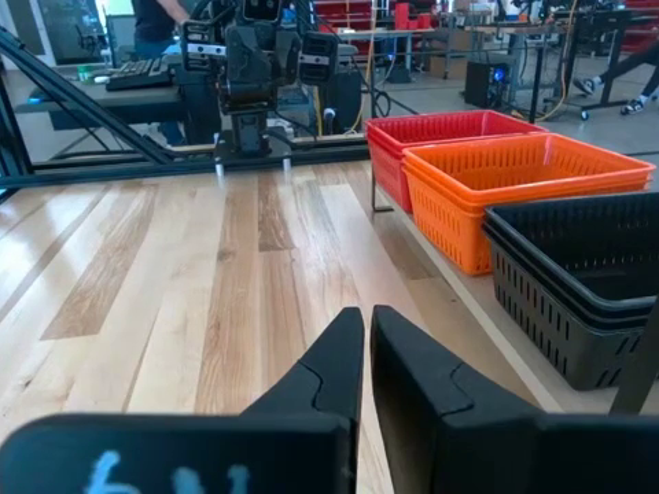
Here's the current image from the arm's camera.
> At what distance from the camera does the point at [306, 52] appear? Measure in cm. Answer in a sentence.
The camera is 58.0 cm from the point at [306, 52].
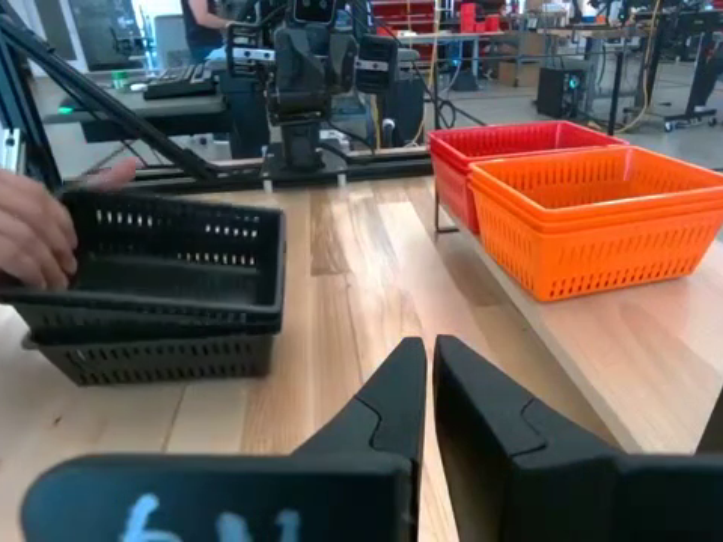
> At what distance from the camera does the point at [687, 282] appear? Measure in cm. Answer in a sentence.
The camera is 37.5 cm from the point at [687, 282].
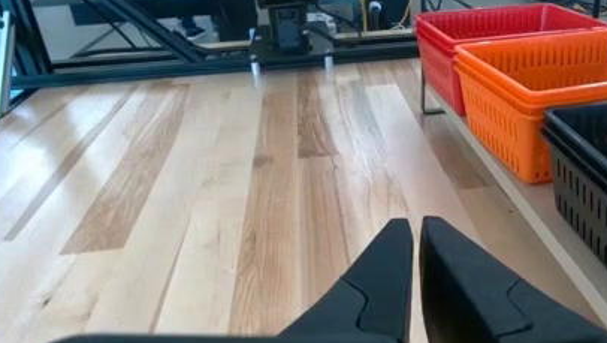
> At what distance from the camera does the point at [524, 313] appear? Measure in cm. Answer in a sentence.
The camera is 6.0 cm from the point at [524, 313].
